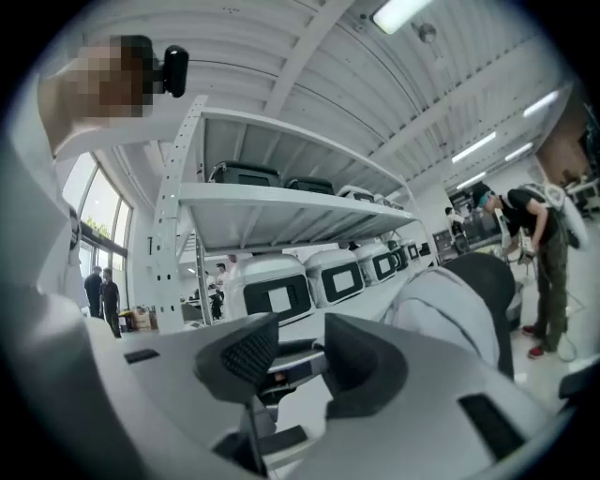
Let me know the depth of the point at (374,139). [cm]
183.3 cm
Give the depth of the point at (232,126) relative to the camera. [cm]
48.5 cm
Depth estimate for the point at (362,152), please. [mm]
2115 mm
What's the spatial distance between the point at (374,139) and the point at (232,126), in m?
2.298 m
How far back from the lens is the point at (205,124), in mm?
426 mm
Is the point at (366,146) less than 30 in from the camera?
no
